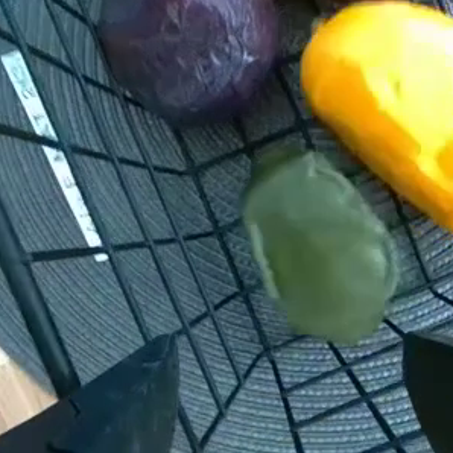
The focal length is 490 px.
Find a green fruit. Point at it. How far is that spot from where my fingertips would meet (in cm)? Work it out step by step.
Where the fingertips would meet: at (296, 353), depth: about 10.9 cm
Green fruit: at (323, 254), depth: about 17.4 cm
Ahead = object depth - fingertip depth = 17.4 - 10.9 = 6.5 cm
Right of the fingertips: about 1.6 cm
Down from the fingertips: about -2.4 cm
Distance = sqrt(ahead^2 + right^2 + down^2) = sqrt(6.5^2 + 1.6^2 + (-2.4)^2) = 7.1 cm
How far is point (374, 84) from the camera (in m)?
0.17
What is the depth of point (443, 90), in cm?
16.4
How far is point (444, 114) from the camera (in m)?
0.16
